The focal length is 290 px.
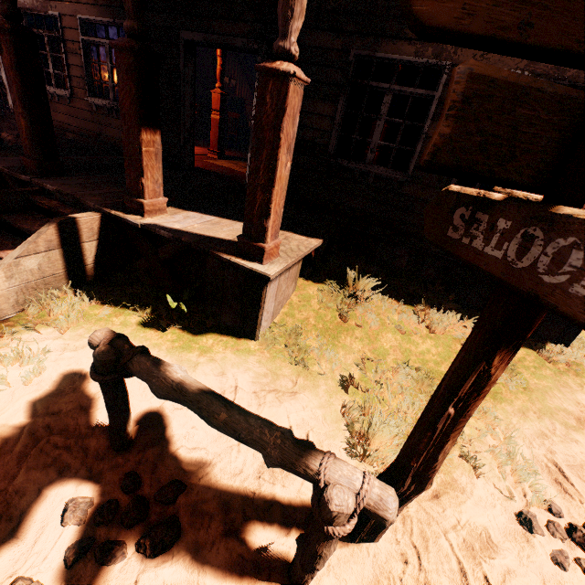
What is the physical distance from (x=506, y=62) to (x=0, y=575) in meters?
6.44

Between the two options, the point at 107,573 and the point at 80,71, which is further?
the point at 80,71

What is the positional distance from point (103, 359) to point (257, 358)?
171 cm

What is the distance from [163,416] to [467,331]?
402cm

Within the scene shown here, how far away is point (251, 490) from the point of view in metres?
2.10

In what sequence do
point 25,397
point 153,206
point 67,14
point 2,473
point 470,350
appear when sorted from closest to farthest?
point 470,350, point 2,473, point 25,397, point 153,206, point 67,14

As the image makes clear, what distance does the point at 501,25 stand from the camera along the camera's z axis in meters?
0.81

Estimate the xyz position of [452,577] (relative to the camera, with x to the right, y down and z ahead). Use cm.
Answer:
(104, 184, 189)

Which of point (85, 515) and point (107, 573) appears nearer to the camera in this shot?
point (107, 573)

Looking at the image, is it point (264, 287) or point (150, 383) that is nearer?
point (150, 383)

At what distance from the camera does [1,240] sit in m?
3.44

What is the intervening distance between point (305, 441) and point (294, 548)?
2.93 feet

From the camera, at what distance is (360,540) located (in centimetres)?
191

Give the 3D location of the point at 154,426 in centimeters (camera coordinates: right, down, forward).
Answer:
(-111, 108, 235)

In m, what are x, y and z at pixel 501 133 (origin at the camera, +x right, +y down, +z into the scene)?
(0.60, -0.46, 0.84)

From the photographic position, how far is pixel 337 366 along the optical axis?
10.8 feet

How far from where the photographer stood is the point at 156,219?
351 centimetres

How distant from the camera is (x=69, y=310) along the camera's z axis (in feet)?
10.2

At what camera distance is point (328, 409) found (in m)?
2.82

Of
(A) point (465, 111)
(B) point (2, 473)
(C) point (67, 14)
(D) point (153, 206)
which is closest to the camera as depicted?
(A) point (465, 111)

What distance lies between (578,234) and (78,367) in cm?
345

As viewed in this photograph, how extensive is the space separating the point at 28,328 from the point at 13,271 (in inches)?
23.8

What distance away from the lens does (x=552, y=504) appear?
238 centimetres
